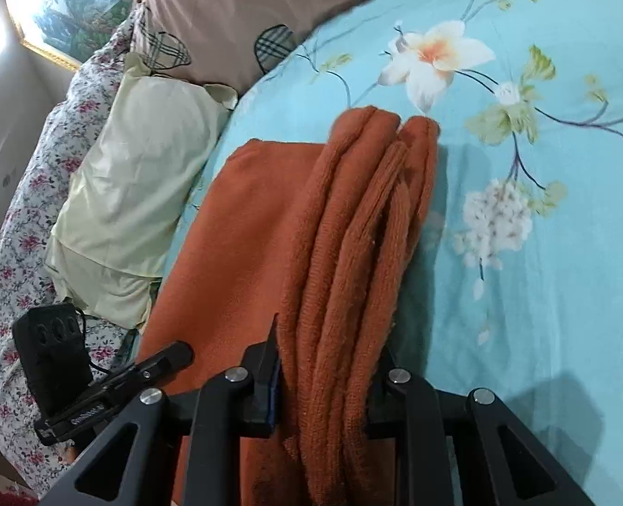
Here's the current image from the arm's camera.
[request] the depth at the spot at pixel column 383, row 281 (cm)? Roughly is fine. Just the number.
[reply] 10
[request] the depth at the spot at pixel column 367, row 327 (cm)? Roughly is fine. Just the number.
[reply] 9
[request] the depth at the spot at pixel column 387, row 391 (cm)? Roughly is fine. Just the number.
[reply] 8
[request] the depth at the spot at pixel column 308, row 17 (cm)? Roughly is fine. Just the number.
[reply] 31
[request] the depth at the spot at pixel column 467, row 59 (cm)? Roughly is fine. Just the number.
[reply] 15
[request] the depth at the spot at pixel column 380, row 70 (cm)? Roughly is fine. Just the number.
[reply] 22
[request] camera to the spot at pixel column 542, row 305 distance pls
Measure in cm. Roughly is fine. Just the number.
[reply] 9
